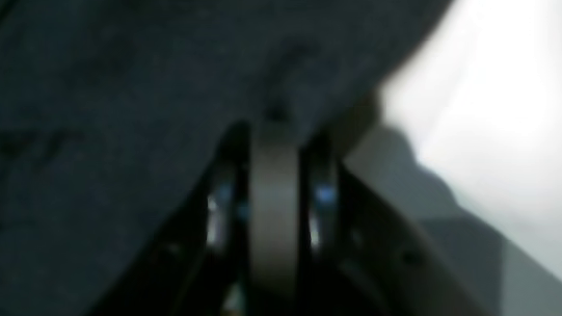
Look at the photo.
From this vantage point, how far off is pixel [443, 26]? Pixel [443, 26] sits about 4.7 inches away.
the depth at pixel [476, 222]? 4.9 inches.
Tell me the distance between the camera and pixel [501, 213]. 4.8 inches or so.
How far is pixel [476, 222] located from pixel [443, 26]? Looks like 1.7 inches.
depth from camera for pixel [447, 194] I'd estimate 5.0 inches.
How far back from the lens is pixel [427, 142]? That's 5.0 inches.
